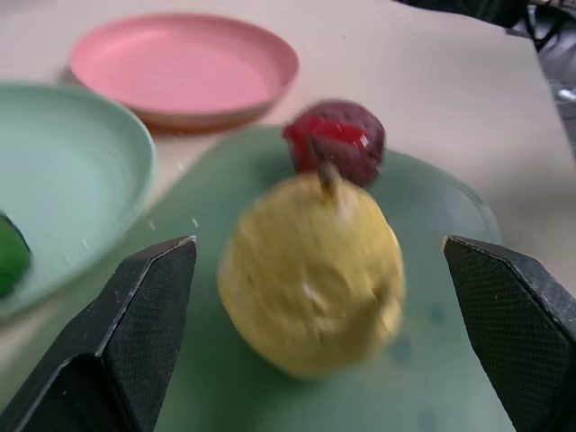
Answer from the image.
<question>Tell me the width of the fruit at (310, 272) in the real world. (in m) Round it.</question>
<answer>0.06 meters, roughly.</answer>
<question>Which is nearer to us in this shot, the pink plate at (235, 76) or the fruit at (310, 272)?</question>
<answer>The fruit, I think.</answer>
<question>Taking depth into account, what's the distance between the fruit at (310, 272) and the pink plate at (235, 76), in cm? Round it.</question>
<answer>Roughly 29 centimeters in a straight line.</answer>
